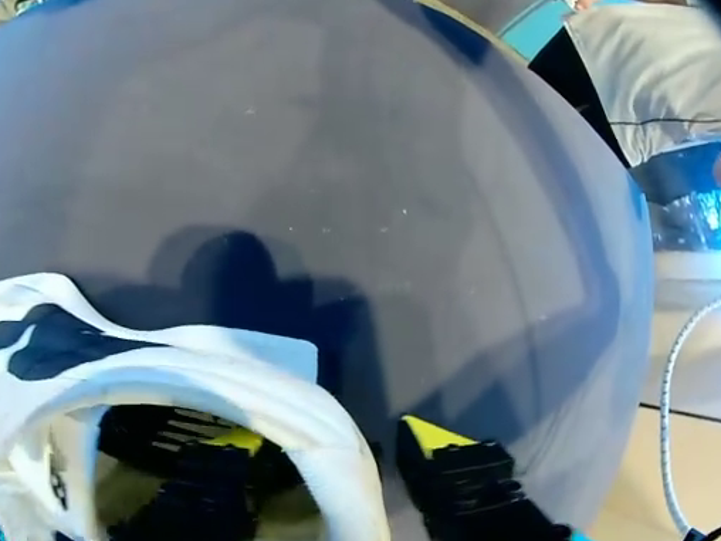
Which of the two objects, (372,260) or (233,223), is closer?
(233,223)

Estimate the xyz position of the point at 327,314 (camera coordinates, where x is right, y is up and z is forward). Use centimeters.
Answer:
(-1.9, -2.5, 16.6)

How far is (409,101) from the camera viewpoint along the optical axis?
20.3cm

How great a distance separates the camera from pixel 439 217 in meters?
0.199

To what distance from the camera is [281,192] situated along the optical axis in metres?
0.164

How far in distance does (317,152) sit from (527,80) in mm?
310

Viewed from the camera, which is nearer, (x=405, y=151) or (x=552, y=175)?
(x=405, y=151)

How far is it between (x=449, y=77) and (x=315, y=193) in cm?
17.8

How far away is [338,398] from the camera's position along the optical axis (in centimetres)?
16.3

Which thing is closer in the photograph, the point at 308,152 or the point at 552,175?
the point at 308,152

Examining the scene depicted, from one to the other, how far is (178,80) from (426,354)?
0.251m

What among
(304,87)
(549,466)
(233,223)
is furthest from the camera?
(549,466)

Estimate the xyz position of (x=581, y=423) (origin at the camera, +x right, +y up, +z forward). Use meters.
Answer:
(0.281, -0.178, 0.262)

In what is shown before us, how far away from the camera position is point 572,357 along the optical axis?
25.2 cm

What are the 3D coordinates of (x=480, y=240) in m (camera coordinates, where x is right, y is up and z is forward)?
(0.089, 0.024, 0.211)

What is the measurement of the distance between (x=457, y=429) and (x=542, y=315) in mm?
128

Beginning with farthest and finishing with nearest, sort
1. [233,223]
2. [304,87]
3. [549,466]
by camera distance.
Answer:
[549,466] > [304,87] > [233,223]

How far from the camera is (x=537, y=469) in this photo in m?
0.228

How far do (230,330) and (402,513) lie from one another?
0.184m

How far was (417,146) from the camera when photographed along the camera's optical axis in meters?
0.200

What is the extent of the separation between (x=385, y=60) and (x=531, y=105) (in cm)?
19.0

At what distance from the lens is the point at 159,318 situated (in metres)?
0.133

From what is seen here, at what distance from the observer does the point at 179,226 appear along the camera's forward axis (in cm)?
14.2
